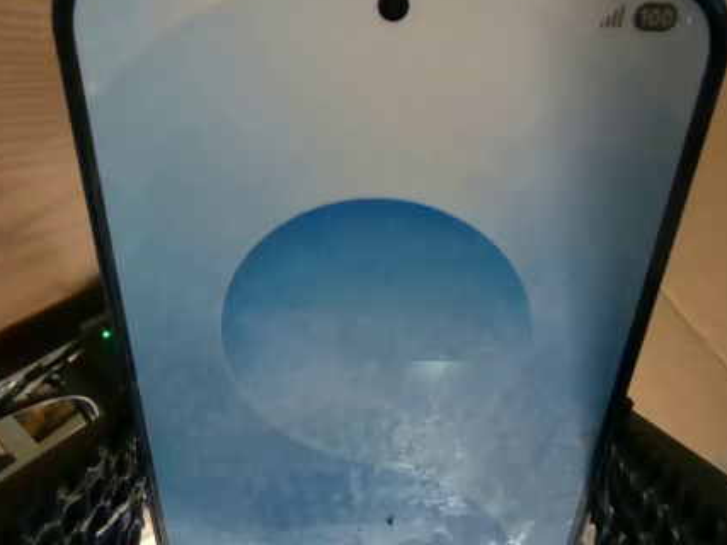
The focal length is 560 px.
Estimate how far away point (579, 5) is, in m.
0.067
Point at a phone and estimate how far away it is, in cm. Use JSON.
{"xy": [389, 130], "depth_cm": 7.3}
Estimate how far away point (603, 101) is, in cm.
7.1
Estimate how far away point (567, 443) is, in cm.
9.3
